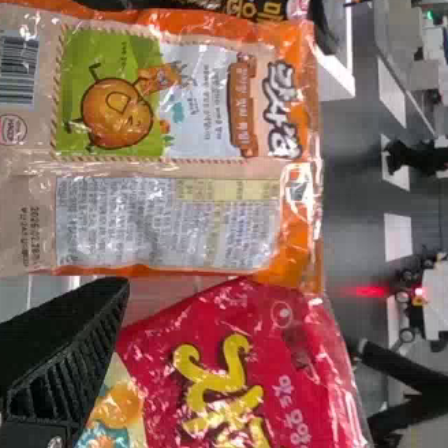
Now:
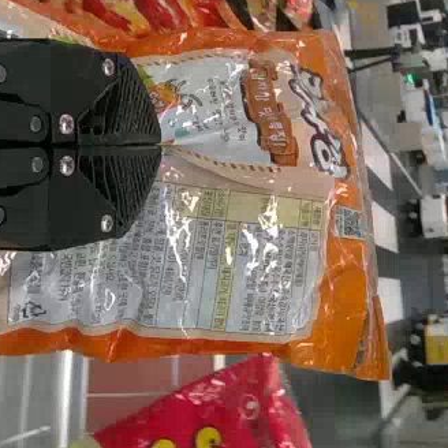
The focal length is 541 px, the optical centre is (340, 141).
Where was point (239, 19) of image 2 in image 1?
out of view
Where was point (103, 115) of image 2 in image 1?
moved
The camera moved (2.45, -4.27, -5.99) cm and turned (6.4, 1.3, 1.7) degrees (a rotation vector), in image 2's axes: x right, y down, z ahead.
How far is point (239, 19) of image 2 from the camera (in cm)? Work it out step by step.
Match in image 1: out of view, so can't triangulate
Estimated depth ≈ 41.8 cm
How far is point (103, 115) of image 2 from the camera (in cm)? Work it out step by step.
Match in image 1: it moved, so can't triangulate
Estimated depth ≈ 14.5 cm
